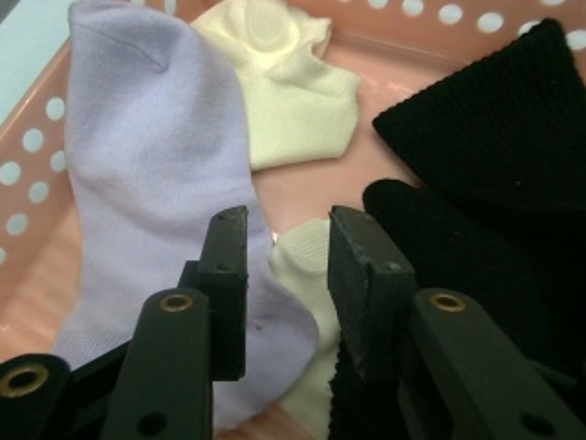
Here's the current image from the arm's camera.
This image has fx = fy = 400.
Subtracting the depth of the surface at (350,299) from that of the surface at (108,305) gives 63 millimetres.
As the crow flies, the surface at (2,138) to the surface at (240,164) is 85 millimetres.
Relative to the camera, the lilac sock @ (147,184) sits at a depth of 149 millimetres.
The surface at (108,305) lies at a distance from the lilac sock @ (147,184) of about 50 millimetres.
The vector from the surface at (152,92) to the surface at (255,142) has a length of 45 millimetres.
The picture puts the surface at (2,138) at a depth of 130 millimetres.
By my estimate, the surface at (240,164) is 158 millimetres from the camera.
